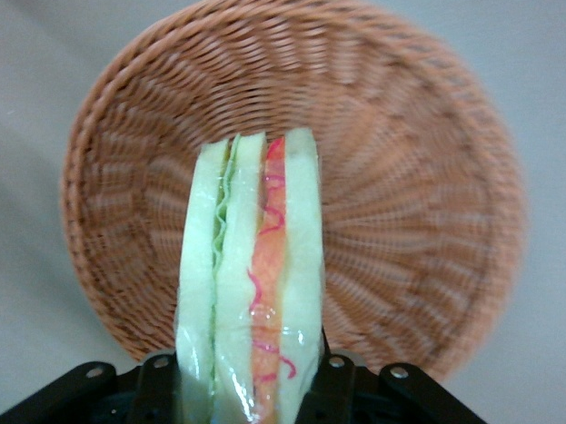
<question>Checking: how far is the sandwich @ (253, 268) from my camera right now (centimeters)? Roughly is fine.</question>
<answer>around 11 centimeters</answer>
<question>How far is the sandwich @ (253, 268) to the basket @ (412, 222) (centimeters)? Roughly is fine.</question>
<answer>around 17 centimeters</answer>
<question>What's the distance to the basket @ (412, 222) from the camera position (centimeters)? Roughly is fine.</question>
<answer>around 25 centimeters</answer>
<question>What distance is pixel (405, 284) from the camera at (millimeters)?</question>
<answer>around 263 millimeters</answer>
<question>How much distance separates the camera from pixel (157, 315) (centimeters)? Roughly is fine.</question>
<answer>around 28 centimeters</answer>
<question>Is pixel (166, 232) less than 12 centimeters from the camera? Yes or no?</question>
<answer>no</answer>
